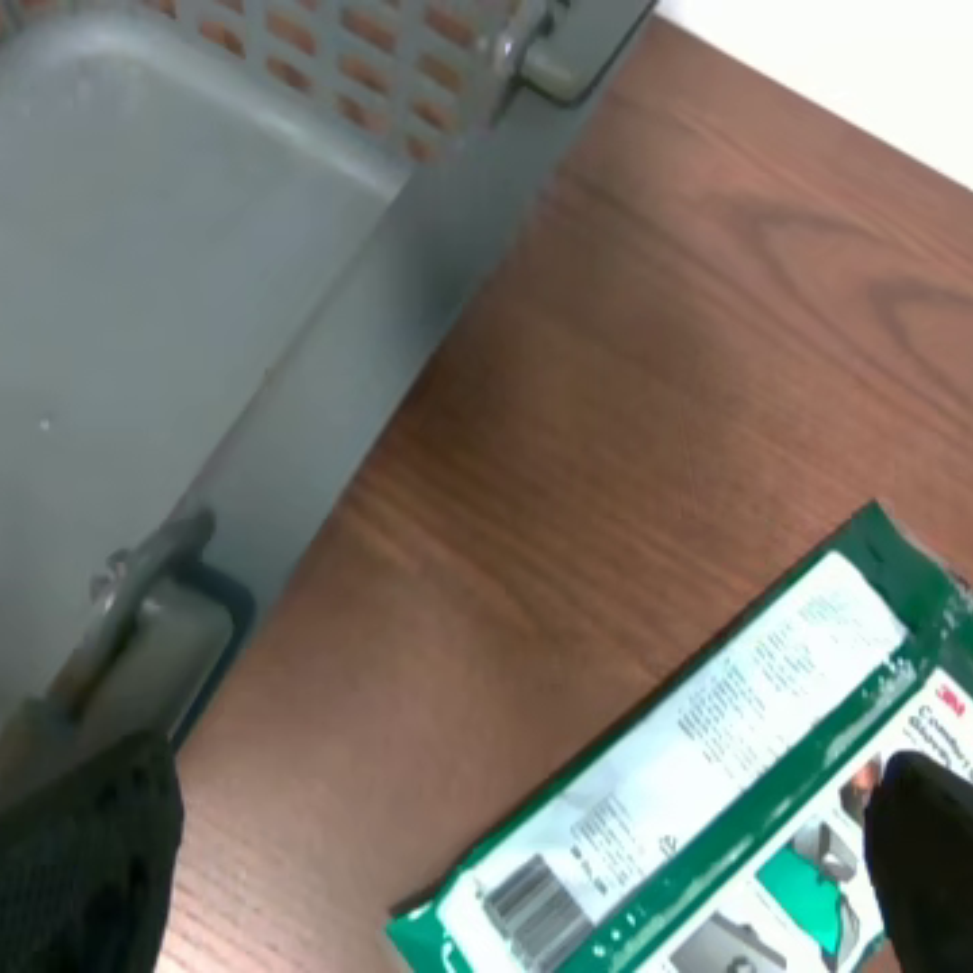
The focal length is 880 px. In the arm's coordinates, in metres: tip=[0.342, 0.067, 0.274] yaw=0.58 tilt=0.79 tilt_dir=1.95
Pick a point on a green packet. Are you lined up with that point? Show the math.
Green packet: at (677, 863)
Where the gripper would land if it went straight down: (371, 778)
Gap right in the picture ≈ 0.124 m
Gap up in the picture ≈ -0.032 m
Picture right, in the arm's axes = (cos(yaw), sin(yaw)) = (cos(0.58), sin(0.58)) = (0.836, 0.548)
Picture up, in the arm's axes = (-sin(yaw), cos(yaw)) = (-0.548, 0.836)
Move = gap right × picture right + gap up × picture up = 0.124 × (0.836, 0.548) + (-0.032) × (-0.548, 0.836) = (0.121, 0.041) m
Target = tip + move = (0.342, 0.067) + (0.121, 0.041) = (0.463, 0.108) m
Length of the move = √(0.121² + 0.041²) = 0.128 m
Lined up (within 0.02 m)? 0.128 ≥ 0.02, so no
